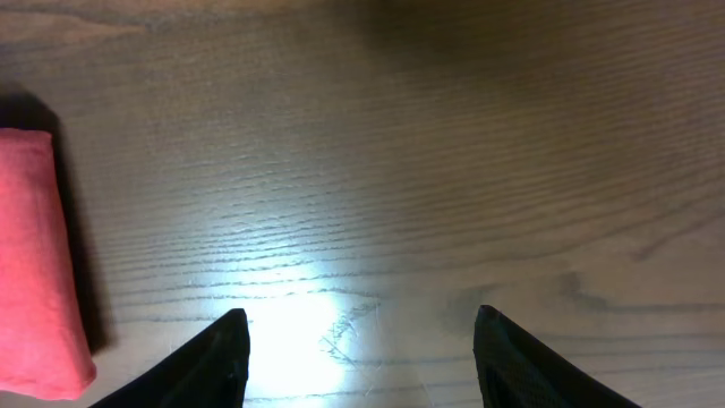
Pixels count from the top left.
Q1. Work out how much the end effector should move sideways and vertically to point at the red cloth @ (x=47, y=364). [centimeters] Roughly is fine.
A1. 18 cm to the left / 10 cm down

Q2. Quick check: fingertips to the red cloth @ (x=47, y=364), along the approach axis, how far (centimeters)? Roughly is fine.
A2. 8 cm

